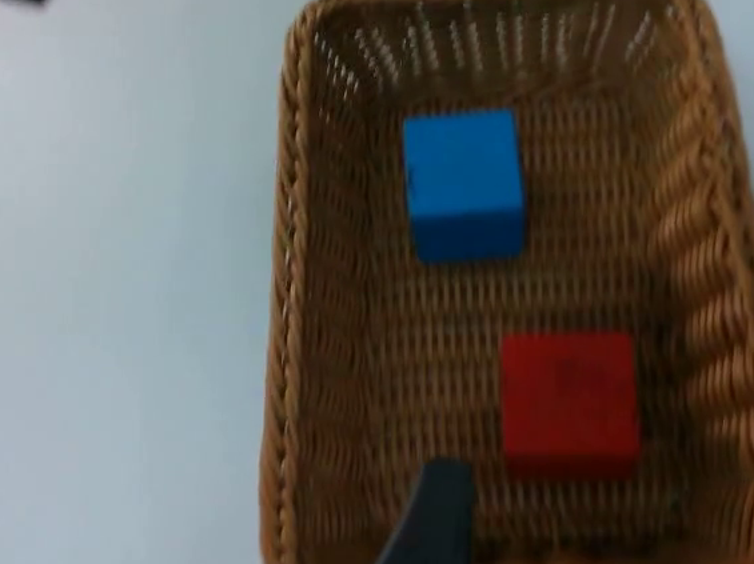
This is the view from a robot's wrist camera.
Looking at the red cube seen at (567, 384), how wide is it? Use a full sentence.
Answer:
The real-world width of the red cube seen at (567, 384) is close to 4.9 centimetres.
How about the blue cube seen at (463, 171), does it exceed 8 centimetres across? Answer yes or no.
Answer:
no
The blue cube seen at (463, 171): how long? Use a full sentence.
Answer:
Based on the photo, the length of the blue cube seen at (463, 171) is estimated at 6.7 centimetres.
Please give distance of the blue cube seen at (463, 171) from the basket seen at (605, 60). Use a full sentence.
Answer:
The distance of the blue cube seen at (463, 171) from the basket seen at (605, 60) is about 11.4 centimetres.
